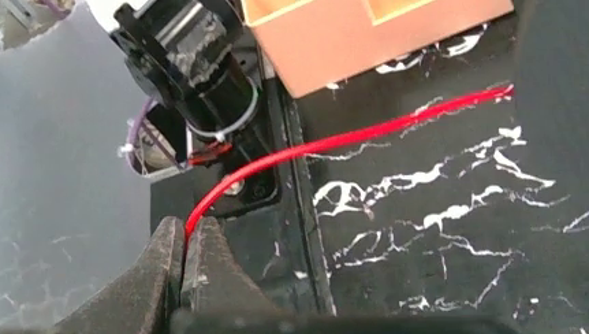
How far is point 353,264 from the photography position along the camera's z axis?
0.398 meters

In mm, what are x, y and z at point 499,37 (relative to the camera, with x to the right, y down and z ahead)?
(149, -95, 456)

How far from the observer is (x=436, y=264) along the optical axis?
14.96 inches

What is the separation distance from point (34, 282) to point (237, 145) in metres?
0.213

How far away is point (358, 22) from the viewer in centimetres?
43.9

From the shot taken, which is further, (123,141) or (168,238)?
(123,141)

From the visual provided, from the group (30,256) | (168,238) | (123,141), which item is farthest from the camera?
(123,141)

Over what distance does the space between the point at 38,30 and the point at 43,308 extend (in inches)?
15.39

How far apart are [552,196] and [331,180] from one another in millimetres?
143

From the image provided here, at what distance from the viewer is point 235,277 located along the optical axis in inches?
3.92

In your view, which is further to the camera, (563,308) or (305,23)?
(305,23)

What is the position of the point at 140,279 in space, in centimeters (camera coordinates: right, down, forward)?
(-2.6, 1.9, 9.6)

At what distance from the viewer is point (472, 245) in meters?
0.378

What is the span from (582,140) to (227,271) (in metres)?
0.106

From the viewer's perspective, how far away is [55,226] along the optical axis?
51.5cm

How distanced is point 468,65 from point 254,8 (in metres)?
0.165

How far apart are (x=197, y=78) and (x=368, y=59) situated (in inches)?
5.65

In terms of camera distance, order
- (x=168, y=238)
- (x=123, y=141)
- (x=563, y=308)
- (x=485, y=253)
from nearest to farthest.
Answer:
(x=168, y=238), (x=563, y=308), (x=485, y=253), (x=123, y=141)

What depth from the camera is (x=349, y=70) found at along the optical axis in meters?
0.479

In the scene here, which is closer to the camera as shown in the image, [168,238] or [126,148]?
[168,238]

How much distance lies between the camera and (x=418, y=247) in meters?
0.390

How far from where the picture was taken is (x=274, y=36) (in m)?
0.434

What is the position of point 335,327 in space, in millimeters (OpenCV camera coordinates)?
(2, 9, 34)
